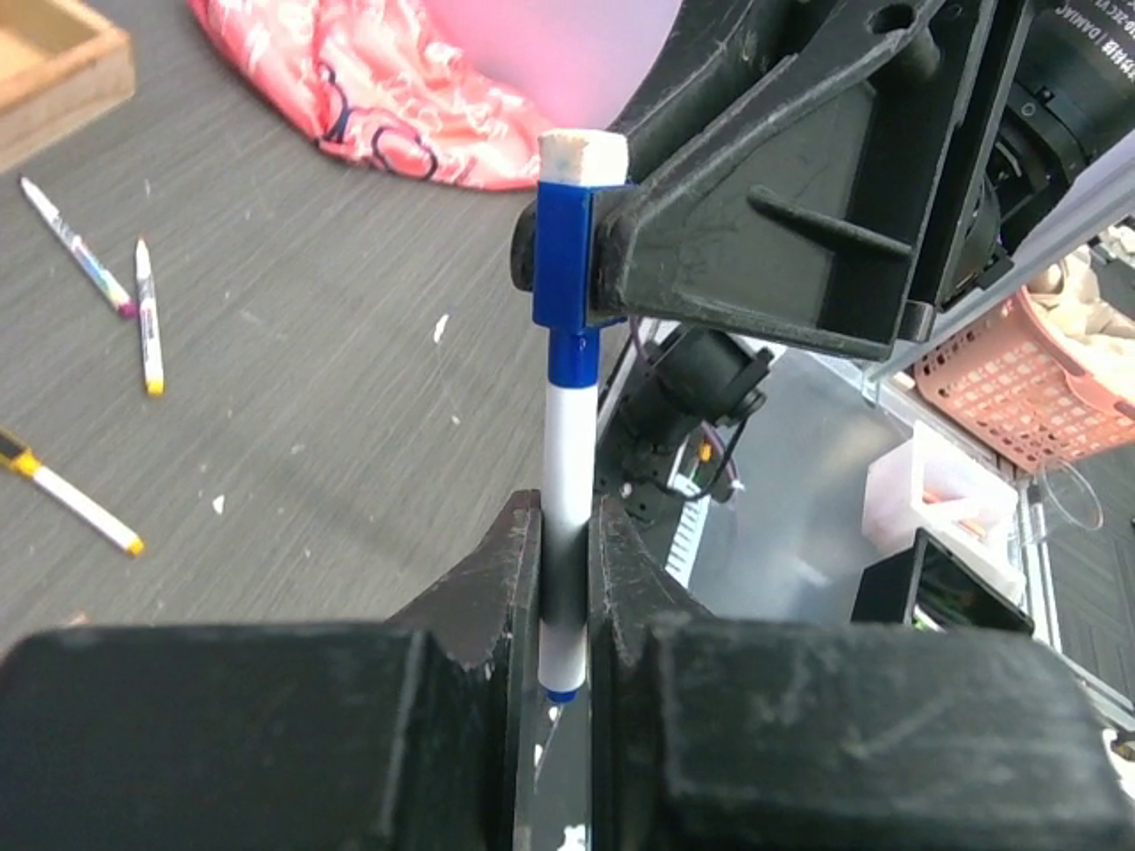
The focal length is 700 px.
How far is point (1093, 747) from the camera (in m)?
0.031
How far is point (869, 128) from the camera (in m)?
0.145
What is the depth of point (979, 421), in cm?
88.6
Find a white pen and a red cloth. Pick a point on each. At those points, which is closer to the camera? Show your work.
White pen: at (148, 302), depth: about 47.9 cm
Red cloth: at (364, 75), depth: about 64.5 cm
Depths: 47.9 < 64.5
Closer to the camera: white pen
